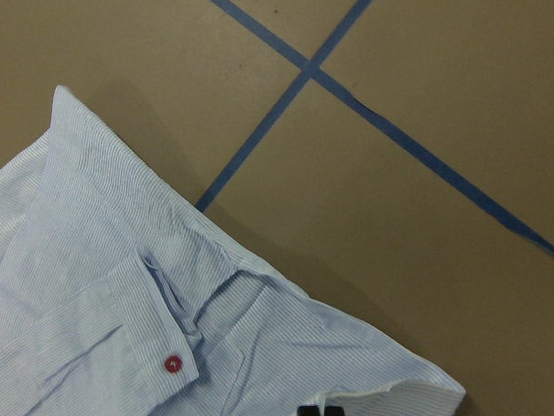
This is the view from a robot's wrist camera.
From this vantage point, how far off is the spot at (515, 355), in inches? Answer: The depth is 11.3 inches.
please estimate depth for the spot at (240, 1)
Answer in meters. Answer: The depth is 0.369 meters.
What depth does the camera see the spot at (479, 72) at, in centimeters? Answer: Estimated at 30.9 centimeters.
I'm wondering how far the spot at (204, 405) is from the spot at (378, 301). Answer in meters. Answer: roughly 0.160 meters
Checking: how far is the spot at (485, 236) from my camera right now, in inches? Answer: That's 11.7 inches.
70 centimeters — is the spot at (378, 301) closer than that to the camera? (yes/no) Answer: yes
